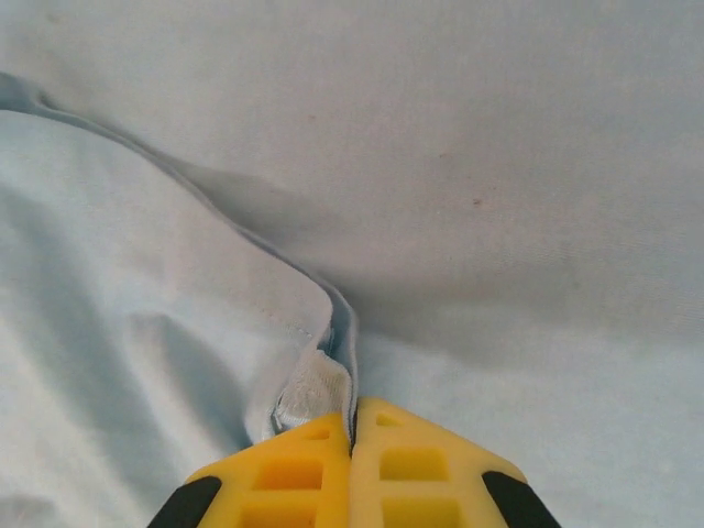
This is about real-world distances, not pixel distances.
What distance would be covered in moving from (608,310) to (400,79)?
0.070m

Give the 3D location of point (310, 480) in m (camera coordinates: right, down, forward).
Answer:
(-0.006, 0.036, 0.072)

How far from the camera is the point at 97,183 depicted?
0.410 ft

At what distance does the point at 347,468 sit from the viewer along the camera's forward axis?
0.066 m

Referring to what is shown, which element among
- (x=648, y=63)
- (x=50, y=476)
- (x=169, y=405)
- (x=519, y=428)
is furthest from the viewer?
(x=50, y=476)

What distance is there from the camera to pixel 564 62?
3.49 inches

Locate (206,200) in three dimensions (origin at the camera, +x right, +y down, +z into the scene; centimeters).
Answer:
(-3.8, -1.8, 11.8)

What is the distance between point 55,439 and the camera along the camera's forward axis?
0.148 meters

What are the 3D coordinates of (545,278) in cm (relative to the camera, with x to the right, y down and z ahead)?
(4.5, 0.3, 9.9)

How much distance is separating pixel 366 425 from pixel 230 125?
3.23 inches

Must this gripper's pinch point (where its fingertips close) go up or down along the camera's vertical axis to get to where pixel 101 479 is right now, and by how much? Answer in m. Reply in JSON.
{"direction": "down", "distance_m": 0.038}

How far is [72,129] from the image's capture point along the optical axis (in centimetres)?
12.4

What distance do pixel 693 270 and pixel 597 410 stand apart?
0.038 metres

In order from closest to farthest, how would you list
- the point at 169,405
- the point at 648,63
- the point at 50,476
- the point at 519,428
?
the point at 648,63 < the point at 519,428 < the point at 169,405 < the point at 50,476

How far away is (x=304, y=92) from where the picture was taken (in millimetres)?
106

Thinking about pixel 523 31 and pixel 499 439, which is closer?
pixel 523 31

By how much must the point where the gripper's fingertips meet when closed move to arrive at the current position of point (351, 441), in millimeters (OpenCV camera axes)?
(0, -4, -18)

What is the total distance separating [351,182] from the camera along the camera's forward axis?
10.7cm

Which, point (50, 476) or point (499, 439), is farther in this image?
point (50, 476)

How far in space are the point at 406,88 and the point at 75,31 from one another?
0.097 meters

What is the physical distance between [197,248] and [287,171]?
3.4cm

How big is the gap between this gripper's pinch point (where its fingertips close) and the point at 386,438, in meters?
0.020

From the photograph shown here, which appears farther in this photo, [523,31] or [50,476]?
[50,476]

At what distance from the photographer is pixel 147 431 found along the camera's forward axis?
5.42 inches

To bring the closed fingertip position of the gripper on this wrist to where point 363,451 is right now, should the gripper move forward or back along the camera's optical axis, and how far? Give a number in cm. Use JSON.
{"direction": "back", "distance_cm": 2.3}

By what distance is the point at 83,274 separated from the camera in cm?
13.3
